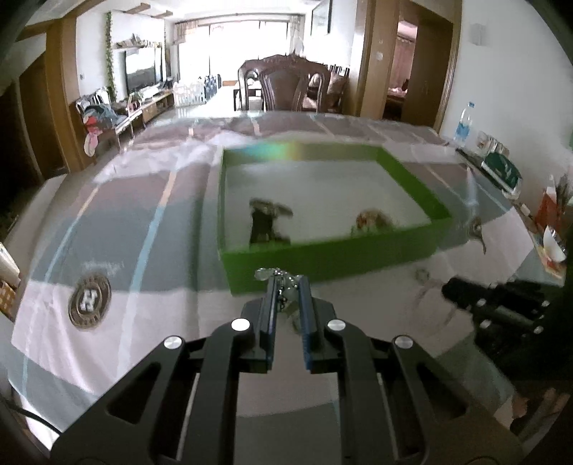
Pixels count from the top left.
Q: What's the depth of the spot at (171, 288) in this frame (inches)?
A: roughly 8.4in
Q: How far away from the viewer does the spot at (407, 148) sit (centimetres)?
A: roughly 53.3cm
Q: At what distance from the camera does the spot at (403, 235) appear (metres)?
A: roughly 0.205m
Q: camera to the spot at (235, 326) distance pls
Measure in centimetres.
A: roughly 7.3cm
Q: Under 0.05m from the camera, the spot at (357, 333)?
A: nope
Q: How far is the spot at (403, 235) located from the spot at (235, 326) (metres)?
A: roughly 0.193m
